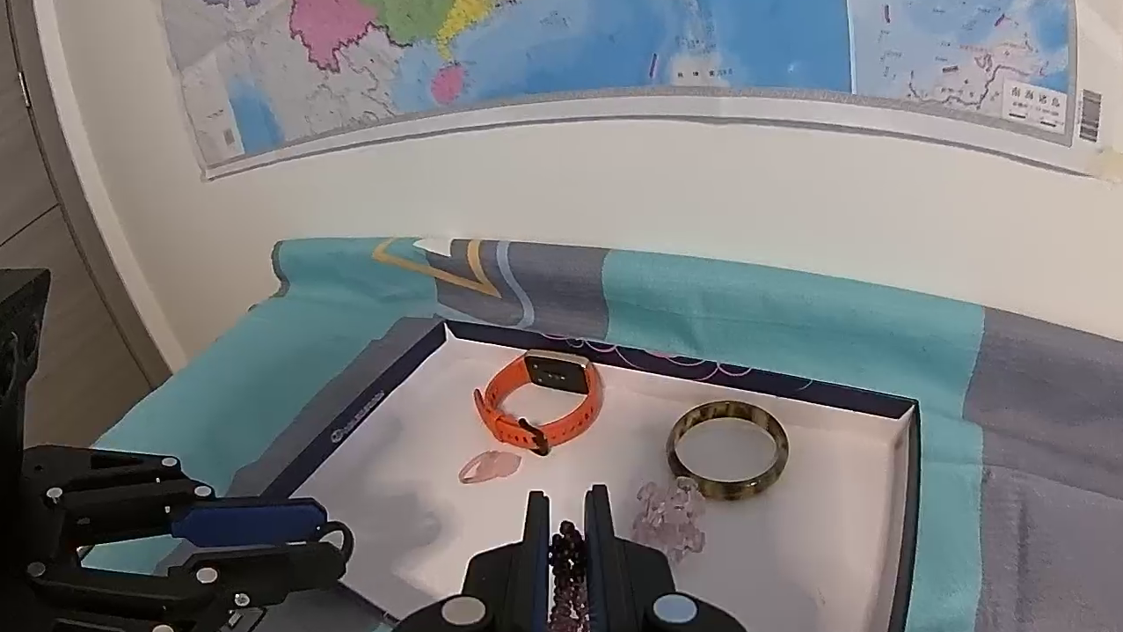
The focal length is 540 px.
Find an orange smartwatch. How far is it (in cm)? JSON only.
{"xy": [551, 371], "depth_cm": 31.8}
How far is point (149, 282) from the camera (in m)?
1.076
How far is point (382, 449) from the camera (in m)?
0.311
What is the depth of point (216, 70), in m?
0.473
